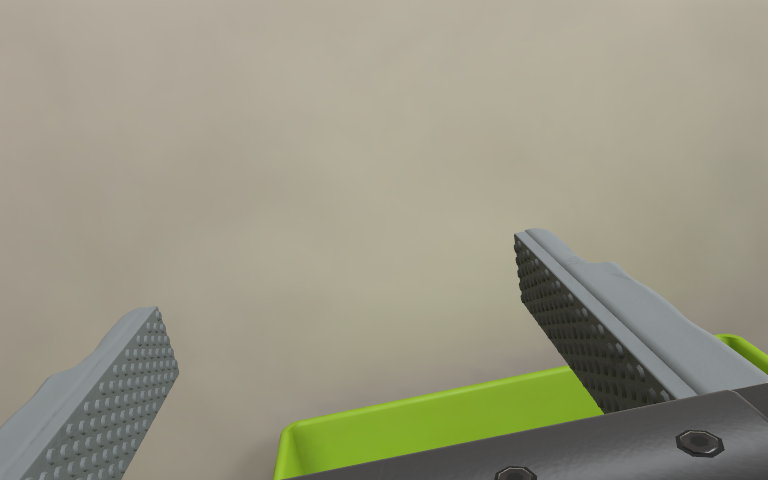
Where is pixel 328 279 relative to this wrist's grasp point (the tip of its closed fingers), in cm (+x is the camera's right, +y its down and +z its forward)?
(-6.0, 3.2, 58.7)

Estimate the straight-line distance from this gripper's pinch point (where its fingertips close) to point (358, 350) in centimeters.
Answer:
63.3

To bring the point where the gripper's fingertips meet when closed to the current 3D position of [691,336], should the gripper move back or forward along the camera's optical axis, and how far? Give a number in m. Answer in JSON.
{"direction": "back", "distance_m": 0.079}

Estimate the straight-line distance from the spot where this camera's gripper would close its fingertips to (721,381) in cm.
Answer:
11.3

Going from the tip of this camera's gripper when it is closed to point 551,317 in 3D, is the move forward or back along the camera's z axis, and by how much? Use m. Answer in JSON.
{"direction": "back", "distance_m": 0.031}

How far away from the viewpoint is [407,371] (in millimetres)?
817

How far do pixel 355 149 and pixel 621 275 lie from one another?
1.992ft

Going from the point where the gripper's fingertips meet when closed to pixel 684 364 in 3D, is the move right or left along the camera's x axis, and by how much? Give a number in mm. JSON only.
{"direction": "right", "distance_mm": 62}

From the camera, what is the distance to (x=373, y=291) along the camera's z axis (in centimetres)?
78.0

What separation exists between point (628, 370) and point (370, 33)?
0.641m

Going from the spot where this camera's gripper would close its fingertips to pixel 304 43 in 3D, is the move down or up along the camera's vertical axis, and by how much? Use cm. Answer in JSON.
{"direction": "up", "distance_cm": 24.8}

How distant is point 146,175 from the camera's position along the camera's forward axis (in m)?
0.718

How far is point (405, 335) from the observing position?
0.801 metres

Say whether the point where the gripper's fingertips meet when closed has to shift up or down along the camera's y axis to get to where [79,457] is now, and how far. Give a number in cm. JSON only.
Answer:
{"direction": "down", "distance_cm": 2.6}

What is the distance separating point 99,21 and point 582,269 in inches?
27.11

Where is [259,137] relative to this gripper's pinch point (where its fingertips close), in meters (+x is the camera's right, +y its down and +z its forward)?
(-0.138, -0.144, 0.529)

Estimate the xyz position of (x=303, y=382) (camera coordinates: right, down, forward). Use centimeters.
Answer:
(-11.1, 19.6, 81.2)

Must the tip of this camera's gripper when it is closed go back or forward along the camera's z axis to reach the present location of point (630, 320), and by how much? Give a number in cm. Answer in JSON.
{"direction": "back", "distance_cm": 7.0}

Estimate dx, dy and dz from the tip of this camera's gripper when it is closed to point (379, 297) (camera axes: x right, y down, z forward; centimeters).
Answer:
(0.7, 5.6, 59.8)

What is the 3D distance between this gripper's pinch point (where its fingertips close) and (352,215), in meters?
0.567
